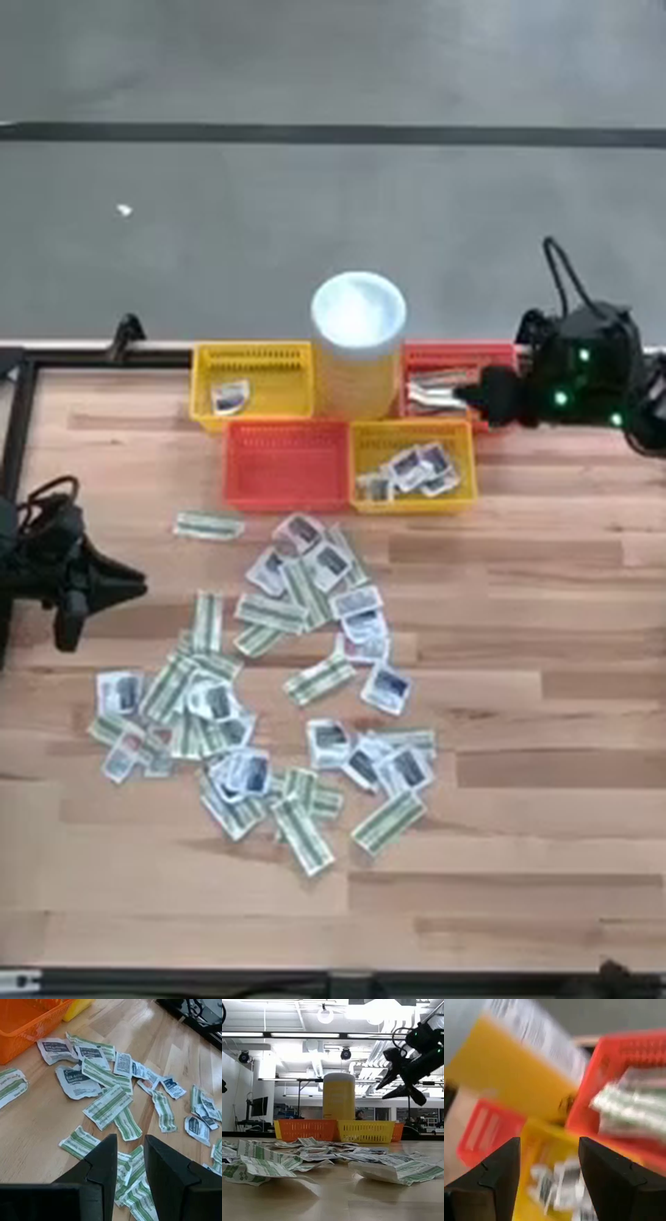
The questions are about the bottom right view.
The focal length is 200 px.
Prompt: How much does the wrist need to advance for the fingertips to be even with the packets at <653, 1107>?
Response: Around 8 cm

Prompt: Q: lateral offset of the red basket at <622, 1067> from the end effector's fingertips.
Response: Right: 9 cm

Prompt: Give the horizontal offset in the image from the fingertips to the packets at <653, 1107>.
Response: Right: 10 cm

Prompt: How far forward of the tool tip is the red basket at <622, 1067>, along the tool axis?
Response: Around 14 cm

